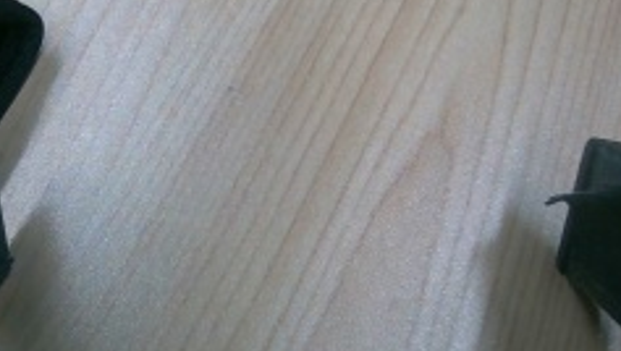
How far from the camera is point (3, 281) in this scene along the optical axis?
8.7 cm

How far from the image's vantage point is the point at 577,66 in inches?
4.56

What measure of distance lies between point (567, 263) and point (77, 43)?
9.6cm

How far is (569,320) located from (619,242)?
0.023 m

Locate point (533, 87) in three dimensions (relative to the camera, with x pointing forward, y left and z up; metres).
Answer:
(0.113, -0.041, 0.017)

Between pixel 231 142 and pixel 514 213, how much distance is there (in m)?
0.051

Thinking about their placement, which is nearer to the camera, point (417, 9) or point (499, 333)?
point (499, 333)

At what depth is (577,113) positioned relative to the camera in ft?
0.366

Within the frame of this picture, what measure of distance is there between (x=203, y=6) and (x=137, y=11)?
13 mm

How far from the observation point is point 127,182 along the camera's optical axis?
9.7 cm

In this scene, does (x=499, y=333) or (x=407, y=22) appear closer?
(x=499, y=333)

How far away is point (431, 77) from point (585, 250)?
42mm

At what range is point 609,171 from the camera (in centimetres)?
8.1

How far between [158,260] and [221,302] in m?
0.013

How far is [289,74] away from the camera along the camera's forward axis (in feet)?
0.356

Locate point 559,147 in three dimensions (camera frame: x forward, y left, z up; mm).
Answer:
(109, -44, 5)

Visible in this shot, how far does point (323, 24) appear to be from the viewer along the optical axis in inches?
4.48

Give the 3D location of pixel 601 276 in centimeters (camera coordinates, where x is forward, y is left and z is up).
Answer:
(8.4, -4.0, -1.4)

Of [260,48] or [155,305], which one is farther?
[260,48]

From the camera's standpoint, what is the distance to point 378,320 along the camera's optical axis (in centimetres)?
9.3

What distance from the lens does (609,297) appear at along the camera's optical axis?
0.272 feet
